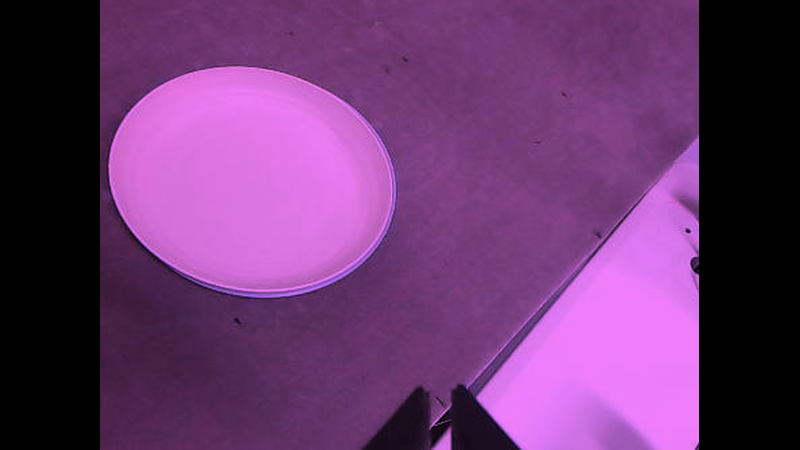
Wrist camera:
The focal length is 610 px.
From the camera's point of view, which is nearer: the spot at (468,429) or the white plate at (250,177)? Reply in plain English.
When the spot at (468,429) and the white plate at (250,177) are compared by distance to the camera, the closer is the spot at (468,429).
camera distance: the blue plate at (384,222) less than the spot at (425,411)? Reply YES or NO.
NO.
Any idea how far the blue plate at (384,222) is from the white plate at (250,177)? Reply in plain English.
The blue plate at (384,222) and the white plate at (250,177) are 11.3 cm apart.
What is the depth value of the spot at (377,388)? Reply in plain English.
Judging by eye, the spot at (377,388) is 44.0 cm from the camera.
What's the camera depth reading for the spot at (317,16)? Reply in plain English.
The spot at (317,16) has a depth from the camera of 60.1 cm.
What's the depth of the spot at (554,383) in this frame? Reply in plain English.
The z-distance from the camera to the spot at (554,383) is 46.9 cm.
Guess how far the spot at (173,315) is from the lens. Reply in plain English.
The camera sees the spot at (173,315) at a depth of 43.7 cm.
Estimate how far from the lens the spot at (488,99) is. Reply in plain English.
Measured from the camera, the spot at (488,99) is 59.7 cm away.
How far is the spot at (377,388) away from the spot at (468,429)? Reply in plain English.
The estimated distance from the spot at (468,429) to the spot at (377,388) is 35.3 cm.
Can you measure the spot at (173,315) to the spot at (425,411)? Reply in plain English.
The estimated distance from the spot at (425,411) to the spot at (173,315) is 36.8 cm.
